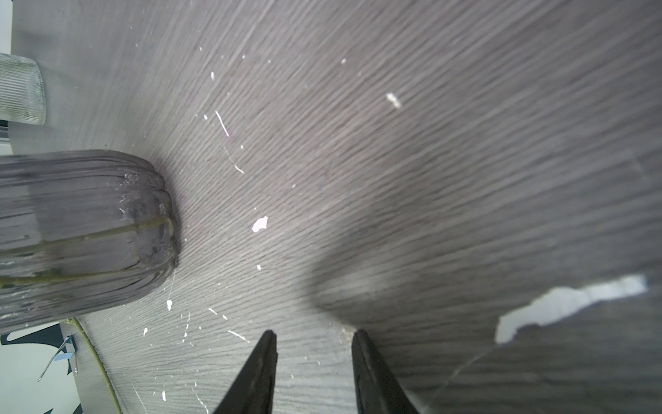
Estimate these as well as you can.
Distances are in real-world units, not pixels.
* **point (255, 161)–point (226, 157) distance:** 0.02 m
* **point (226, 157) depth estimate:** 0.13 m
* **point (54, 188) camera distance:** 0.13 m
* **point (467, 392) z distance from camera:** 0.08 m
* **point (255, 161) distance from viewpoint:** 0.12 m
